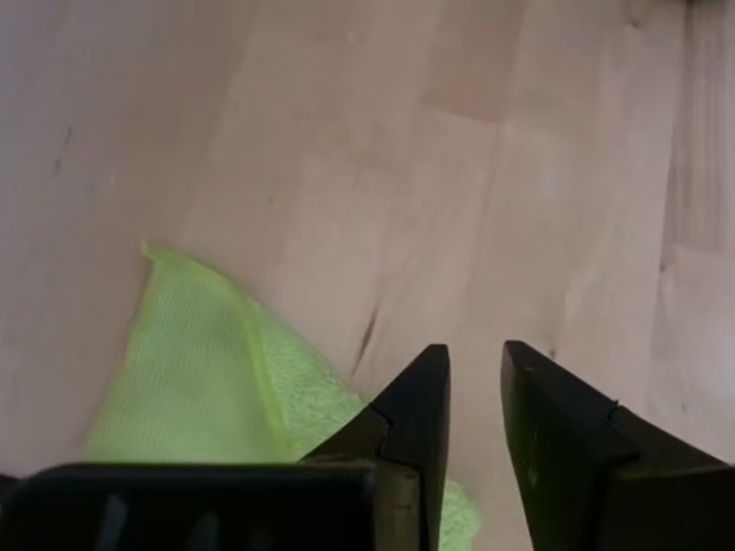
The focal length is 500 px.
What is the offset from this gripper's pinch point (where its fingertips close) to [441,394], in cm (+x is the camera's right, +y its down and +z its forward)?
(-1.0, -0.1, -2.9)

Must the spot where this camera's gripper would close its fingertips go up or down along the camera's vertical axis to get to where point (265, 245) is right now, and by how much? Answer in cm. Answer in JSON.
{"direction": "up", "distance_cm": 3.4}

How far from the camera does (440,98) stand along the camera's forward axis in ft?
0.853

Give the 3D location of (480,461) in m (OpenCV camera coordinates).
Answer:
(0.051, 0.084, 0.218)

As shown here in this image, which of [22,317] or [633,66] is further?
[633,66]

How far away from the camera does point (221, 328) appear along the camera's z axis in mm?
229

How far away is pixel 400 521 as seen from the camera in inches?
1.76

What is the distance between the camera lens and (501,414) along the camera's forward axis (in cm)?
8.5

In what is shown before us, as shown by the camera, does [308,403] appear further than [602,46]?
No

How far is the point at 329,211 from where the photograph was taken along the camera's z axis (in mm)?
246

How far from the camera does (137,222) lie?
0.245 metres

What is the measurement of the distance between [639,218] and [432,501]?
0.224m

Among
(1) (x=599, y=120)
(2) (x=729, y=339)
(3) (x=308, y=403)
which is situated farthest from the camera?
(1) (x=599, y=120)

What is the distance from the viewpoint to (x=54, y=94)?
0.853 feet

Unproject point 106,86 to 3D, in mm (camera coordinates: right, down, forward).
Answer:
(-129, -95, 261)

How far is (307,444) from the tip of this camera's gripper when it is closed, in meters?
0.115

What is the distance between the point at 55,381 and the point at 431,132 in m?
0.208

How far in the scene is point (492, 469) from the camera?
0.217 m

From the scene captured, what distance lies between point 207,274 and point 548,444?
19.5 cm

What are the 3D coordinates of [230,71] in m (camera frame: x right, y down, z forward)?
(-0.070, -0.105, 0.264)

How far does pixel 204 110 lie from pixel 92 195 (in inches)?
2.61

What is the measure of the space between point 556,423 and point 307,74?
24.0 cm

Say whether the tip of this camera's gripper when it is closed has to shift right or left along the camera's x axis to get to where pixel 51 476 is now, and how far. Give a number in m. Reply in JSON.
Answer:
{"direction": "left", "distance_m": 0.044}

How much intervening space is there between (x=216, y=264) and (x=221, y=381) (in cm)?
5.5

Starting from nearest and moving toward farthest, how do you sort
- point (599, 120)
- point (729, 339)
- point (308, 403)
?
1. point (308, 403)
2. point (729, 339)
3. point (599, 120)

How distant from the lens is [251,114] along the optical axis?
0.846ft

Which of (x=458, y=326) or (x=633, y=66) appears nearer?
(x=458, y=326)
